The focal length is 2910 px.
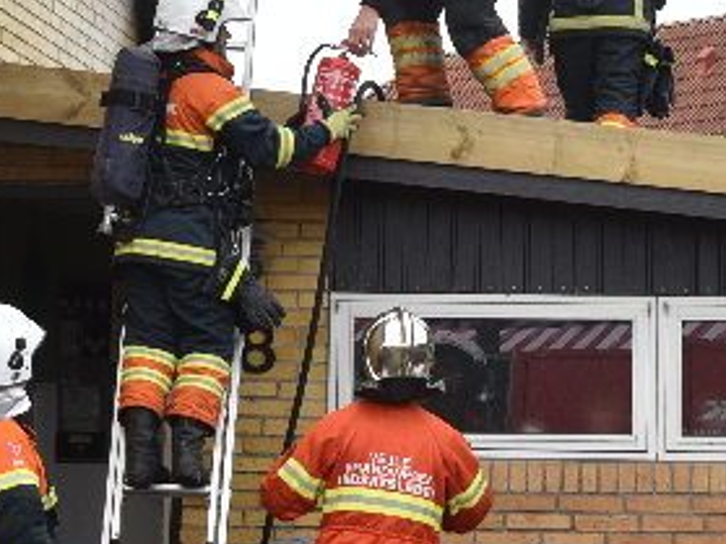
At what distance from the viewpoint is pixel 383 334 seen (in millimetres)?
10730

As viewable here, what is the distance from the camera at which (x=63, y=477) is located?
1451cm

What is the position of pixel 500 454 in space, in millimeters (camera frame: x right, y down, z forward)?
(574, 758, 12077)

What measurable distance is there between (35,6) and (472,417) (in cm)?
418

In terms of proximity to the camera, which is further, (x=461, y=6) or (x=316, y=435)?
(x=461, y=6)

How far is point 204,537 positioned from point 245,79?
6.70ft

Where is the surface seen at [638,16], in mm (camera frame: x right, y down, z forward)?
(1271, -1176, 13363)

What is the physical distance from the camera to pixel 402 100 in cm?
1327

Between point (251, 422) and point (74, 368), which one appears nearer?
point (251, 422)

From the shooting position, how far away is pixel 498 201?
12.0 metres

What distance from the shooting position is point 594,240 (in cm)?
1202

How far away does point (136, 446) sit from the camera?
1110 cm

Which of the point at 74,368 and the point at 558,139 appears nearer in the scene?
the point at 558,139

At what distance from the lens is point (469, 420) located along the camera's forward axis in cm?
1214

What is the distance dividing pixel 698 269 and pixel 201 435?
7.34 ft

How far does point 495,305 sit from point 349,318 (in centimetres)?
61

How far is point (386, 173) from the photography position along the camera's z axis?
11868mm

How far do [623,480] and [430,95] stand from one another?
2177 millimetres

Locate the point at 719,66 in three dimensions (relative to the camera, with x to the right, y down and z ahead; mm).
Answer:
(4426, -2553, 35973)

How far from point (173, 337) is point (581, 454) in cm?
187

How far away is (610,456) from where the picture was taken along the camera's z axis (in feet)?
39.4
